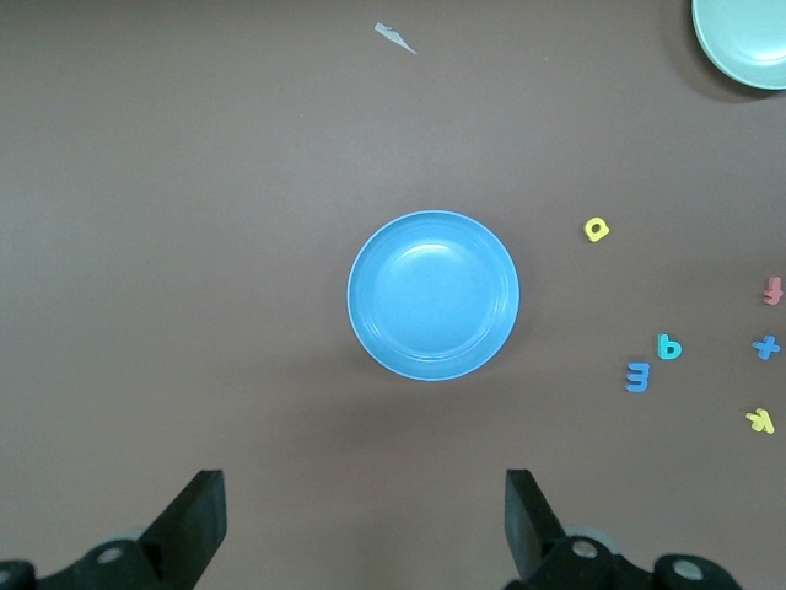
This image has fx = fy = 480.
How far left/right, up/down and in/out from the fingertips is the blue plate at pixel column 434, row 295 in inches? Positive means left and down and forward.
[-2.1, -1.3, 16.0]
